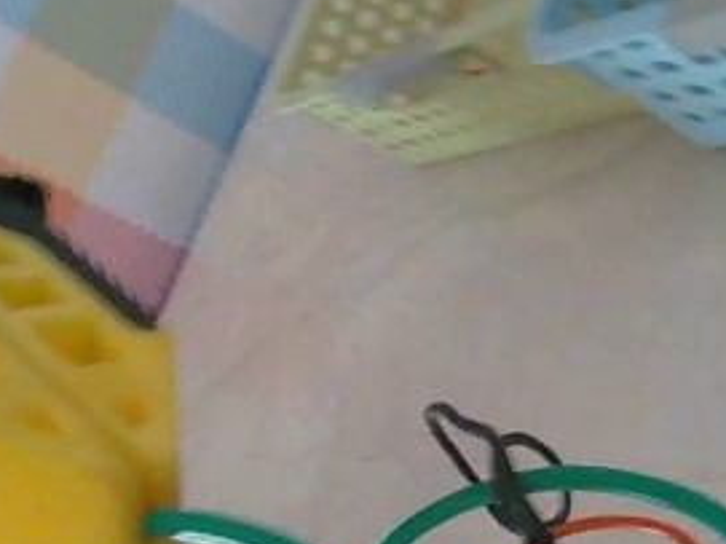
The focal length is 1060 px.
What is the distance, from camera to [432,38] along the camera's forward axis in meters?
0.408

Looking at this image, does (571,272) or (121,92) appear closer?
(571,272)

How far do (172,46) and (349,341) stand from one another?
0.408 metres

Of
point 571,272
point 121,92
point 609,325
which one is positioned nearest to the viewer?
point 609,325

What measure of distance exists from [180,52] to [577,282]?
0.531 metres

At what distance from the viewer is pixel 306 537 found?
484mm

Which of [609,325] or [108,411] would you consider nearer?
[108,411]

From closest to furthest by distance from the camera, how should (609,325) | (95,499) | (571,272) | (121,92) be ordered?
(95,499), (609,325), (571,272), (121,92)

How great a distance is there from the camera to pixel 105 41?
0.824m

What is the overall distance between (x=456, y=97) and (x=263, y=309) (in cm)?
23.0

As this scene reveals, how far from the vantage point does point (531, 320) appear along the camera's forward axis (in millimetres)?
419

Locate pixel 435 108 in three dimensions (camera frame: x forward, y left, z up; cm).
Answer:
(47.4, -3.2, 7.2)

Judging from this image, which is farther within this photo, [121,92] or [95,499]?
[121,92]

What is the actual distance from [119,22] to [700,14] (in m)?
0.629

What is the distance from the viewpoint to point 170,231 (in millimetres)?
848

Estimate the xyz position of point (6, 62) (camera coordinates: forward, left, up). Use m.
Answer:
(0.787, 0.258, 0.150)

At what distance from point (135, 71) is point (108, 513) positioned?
2.512 ft

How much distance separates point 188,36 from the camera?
33.76 inches

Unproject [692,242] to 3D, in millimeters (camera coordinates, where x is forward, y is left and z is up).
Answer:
(366, -115, 10)

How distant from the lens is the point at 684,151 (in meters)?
0.392

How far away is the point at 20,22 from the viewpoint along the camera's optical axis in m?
0.793

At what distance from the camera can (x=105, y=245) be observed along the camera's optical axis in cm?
82.3

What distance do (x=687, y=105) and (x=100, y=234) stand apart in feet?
1.852
